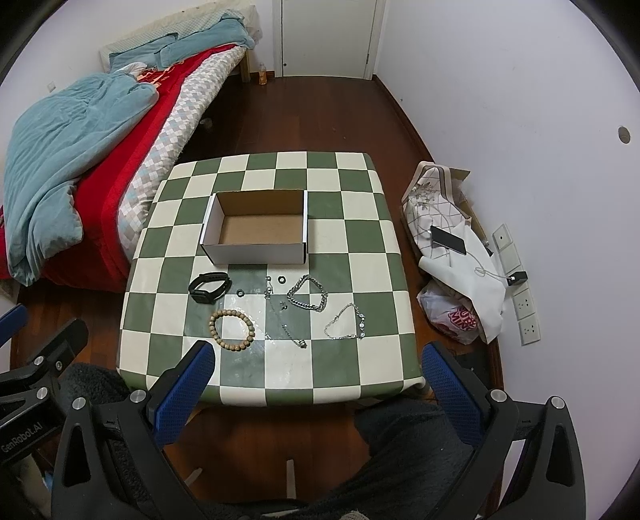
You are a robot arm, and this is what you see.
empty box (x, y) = column 258, row 228
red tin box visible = No
